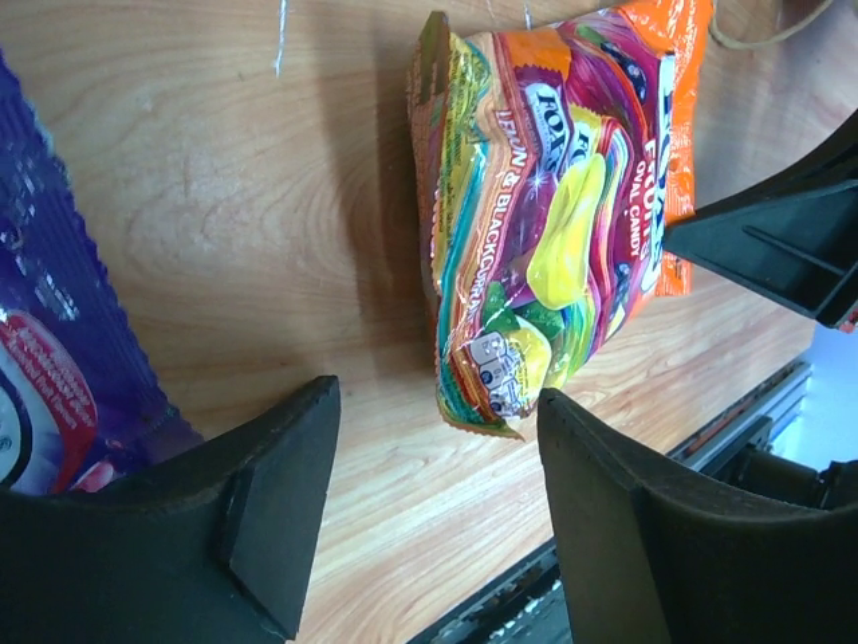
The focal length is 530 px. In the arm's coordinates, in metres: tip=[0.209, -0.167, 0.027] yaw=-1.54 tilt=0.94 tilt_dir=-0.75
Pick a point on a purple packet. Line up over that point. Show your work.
Purple packet: pixel (87, 416)
Where the gripper would land: (383, 370)
Error right in the picture ≈ -0.082 m
Error up in the picture ≈ 0.013 m (measured parallel to the ground, though from here the point appears below the landing spot)
Picture right, in the arm's axes = (cos(yaw), sin(yaw)) = (cos(-1.54), sin(-1.54)) = (0.031, -1.000)
Picture up, in the arm's axes = (-sin(yaw), cos(yaw)) = (1.000, 0.031)
Move = error right × picture right + error up × picture up = -0.082 × (0.031, -1.000) + 0.013 × (1.000, 0.031) = (0.010, 0.082) m
Goal = tip + move = (0.209, -0.167) + (0.010, 0.082) = (0.219, -0.085) m
Distance to move = √(0.010² + 0.082²) = 0.083 m
Lined up to begin with (within 0.02 m)? 0.083 ≥ 0.02, so no
